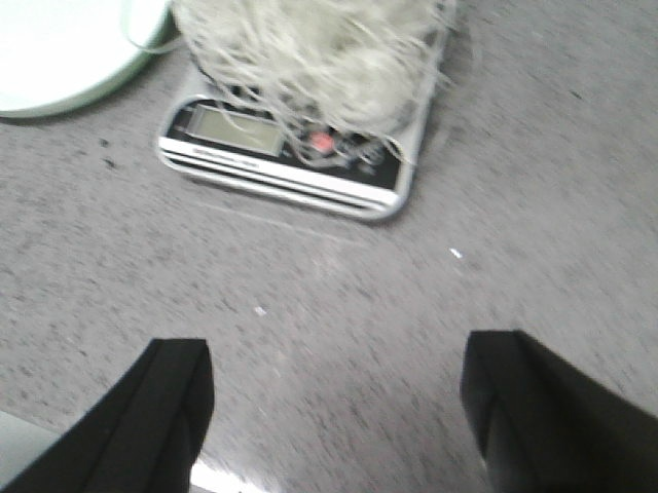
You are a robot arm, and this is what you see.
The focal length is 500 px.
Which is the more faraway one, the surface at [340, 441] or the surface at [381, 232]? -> I think the surface at [381, 232].
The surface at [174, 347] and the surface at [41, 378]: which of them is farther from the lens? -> The farther one is the surface at [41, 378].
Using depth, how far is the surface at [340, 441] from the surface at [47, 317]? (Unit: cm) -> 17 centimetres
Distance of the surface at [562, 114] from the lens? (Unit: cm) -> It's roughly 32 centimetres from the lens.
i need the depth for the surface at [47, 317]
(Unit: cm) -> About 28 centimetres from the camera.
